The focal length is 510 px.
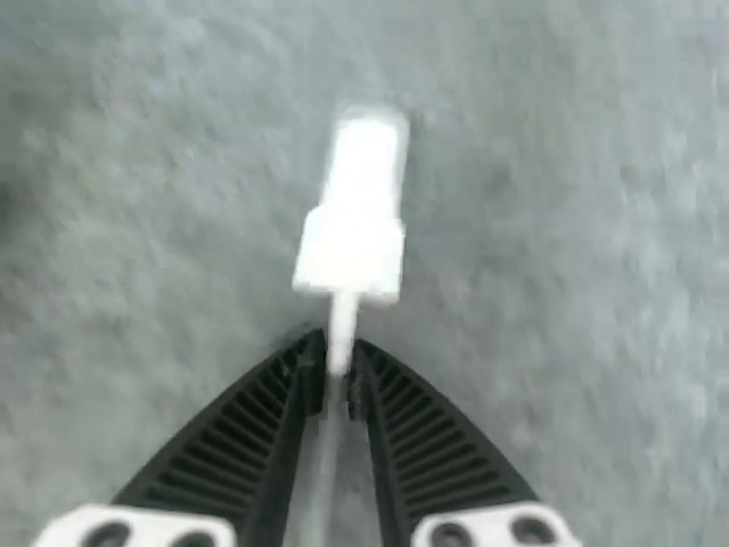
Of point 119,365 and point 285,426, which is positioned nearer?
point 285,426

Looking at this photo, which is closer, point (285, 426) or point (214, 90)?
point (285, 426)

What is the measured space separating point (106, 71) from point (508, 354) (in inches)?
5.63

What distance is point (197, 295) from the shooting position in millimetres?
145

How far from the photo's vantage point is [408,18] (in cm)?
16.3

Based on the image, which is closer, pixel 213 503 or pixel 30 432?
pixel 213 503

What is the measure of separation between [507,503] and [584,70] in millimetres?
149

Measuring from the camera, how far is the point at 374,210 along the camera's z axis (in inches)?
5.32

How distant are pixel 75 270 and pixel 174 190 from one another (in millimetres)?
33

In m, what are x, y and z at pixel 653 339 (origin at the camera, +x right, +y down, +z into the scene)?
(0.093, 0.021, 0.171)

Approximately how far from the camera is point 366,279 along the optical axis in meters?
0.129

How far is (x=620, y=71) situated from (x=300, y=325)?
5.48 inches

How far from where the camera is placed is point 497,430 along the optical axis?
0.157m

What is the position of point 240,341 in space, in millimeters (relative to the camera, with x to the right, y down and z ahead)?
(-38, 19, 146)

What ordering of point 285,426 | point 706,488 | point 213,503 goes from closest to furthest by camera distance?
point 213,503, point 285,426, point 706,488

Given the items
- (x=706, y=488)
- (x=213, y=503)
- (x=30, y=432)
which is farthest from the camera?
(x=706, y=488)

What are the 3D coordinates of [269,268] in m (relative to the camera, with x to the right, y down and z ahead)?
(-0.031, -0.002, 0.150)

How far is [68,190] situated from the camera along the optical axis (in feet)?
0.455

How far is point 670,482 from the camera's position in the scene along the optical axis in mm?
168

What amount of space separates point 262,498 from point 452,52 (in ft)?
0.464

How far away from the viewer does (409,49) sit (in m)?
0.162

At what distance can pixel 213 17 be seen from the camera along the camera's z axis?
150mm

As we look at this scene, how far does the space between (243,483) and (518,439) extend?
3.89 inches
